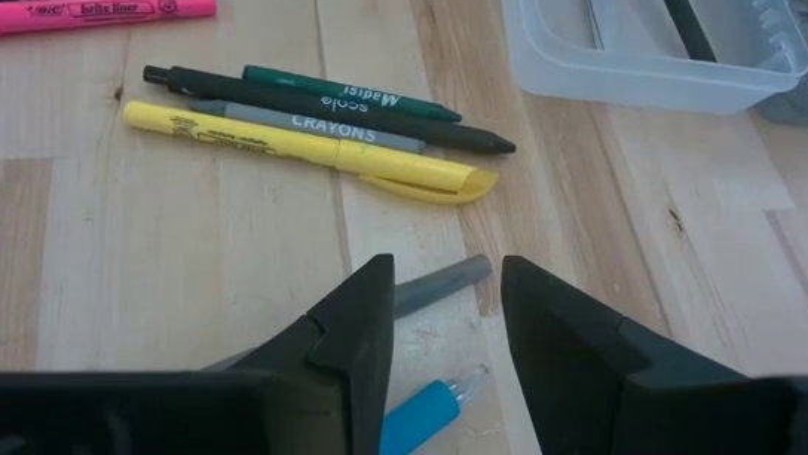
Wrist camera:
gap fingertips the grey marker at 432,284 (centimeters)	6.4
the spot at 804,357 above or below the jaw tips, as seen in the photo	below
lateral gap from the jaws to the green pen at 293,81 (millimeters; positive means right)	-54
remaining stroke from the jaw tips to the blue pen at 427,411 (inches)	0.8
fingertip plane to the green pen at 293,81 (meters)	0.094
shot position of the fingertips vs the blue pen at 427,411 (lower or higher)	higher
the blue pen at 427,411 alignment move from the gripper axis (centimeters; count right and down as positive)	-0.4, 6.0
